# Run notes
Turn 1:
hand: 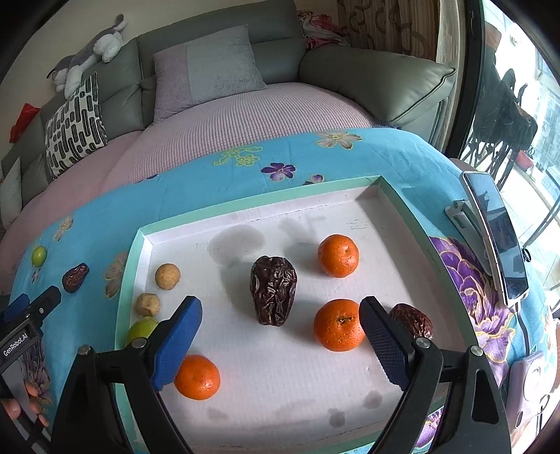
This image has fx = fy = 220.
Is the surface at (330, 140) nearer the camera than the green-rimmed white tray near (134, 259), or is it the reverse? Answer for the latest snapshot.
green-rimmed white tray near (134, 259)

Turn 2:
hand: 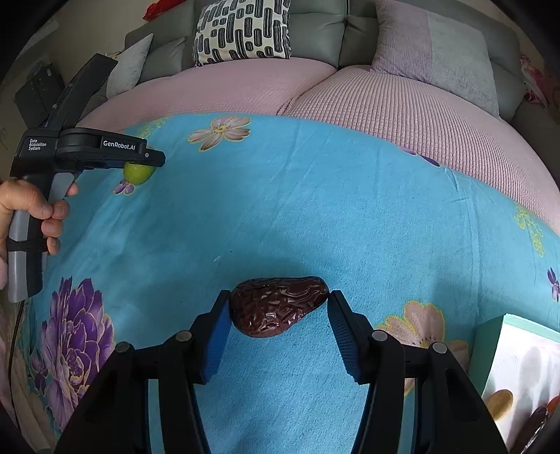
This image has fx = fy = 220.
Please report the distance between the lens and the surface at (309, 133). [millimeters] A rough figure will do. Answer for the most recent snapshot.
220

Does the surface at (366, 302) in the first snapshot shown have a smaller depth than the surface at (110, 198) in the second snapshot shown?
Yep.

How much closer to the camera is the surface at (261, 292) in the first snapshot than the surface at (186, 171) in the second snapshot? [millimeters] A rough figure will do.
57

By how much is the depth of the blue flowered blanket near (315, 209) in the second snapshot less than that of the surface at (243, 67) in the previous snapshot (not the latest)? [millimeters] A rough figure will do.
369

